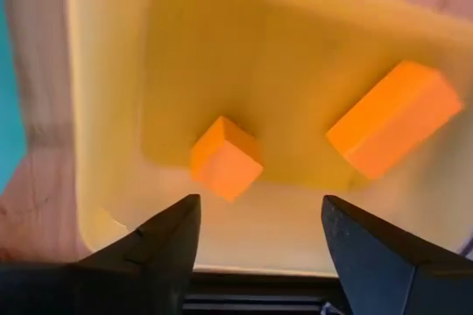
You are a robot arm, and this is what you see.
Input: Suppose the longer orange bar seen at (393, 118) gets flicked horizontally so it leaves the picture as soon as possible. Does it go right or left?
A) right
B) left
Output: A) right
Input: As a shutter curtain closes across the frame starting from the right, which is hidden last, the longer orange bar seen at (393, 118) or the small solid orange cube seen at (224, 159)?
A) the small solid orange cube
B) the longer orange bar
Output: A) the small solid orange cube
Input: After exchanging the two side halves of this picture, would the right half contain the part of the shallow yellow plastic tray seen at (116, 104)?
A) no
B) yes
Output: B) yes
